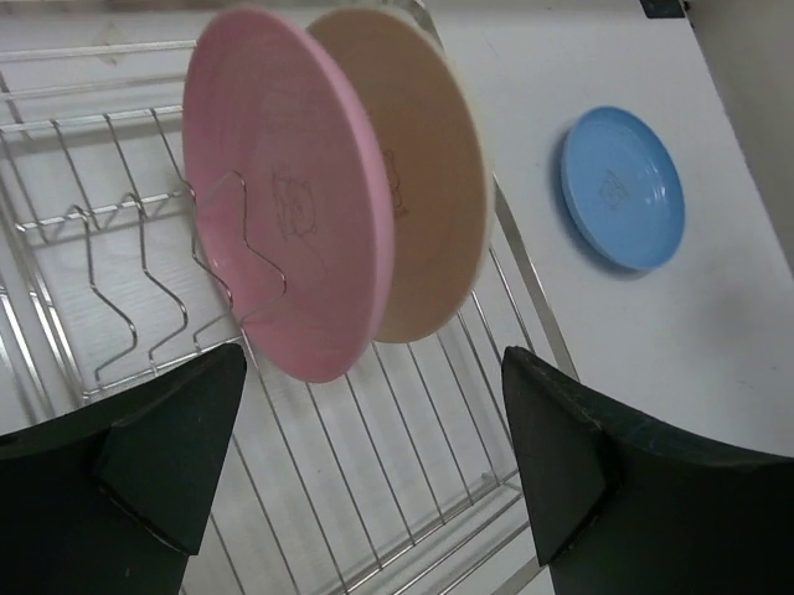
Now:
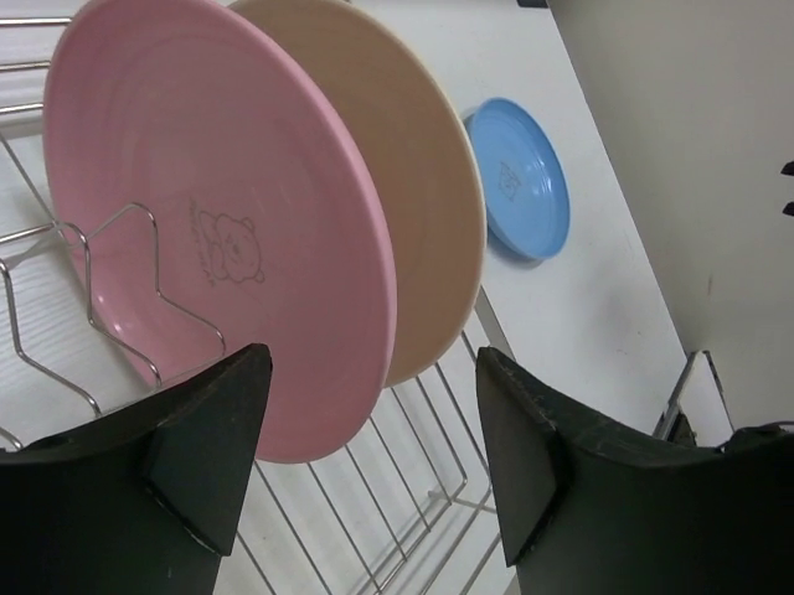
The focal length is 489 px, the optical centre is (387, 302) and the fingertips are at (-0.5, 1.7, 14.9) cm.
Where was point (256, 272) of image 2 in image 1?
[312, 226]
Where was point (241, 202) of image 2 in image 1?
[303, 174]
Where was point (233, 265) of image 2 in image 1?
[298, 221]
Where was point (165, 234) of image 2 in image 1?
[254, 196]
